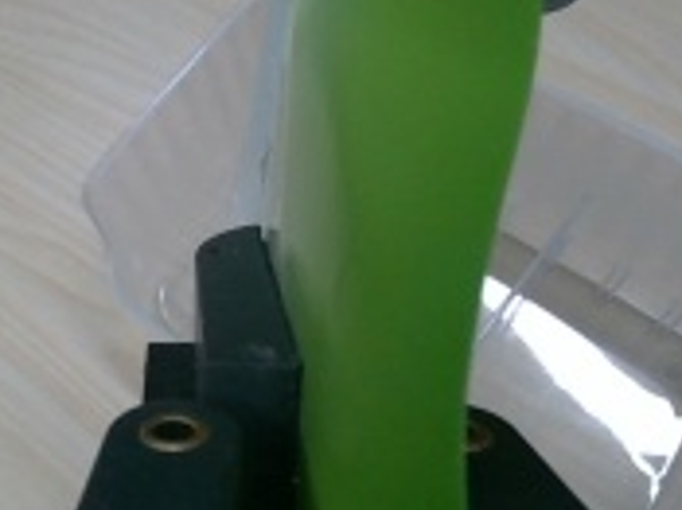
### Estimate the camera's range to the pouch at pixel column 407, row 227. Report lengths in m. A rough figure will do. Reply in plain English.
The distance from the camera to the pouch at pixel column 407, row 227 comes out to 0.07m.

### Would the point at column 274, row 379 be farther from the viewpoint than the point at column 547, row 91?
nope

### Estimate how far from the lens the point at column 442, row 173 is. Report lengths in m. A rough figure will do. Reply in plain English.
The camera is separated from the point at column 442, row 173 by 0.07m.

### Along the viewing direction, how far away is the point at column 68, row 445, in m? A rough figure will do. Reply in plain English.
The point at column 68, row 445 has a depth from the camera of 0.35m.

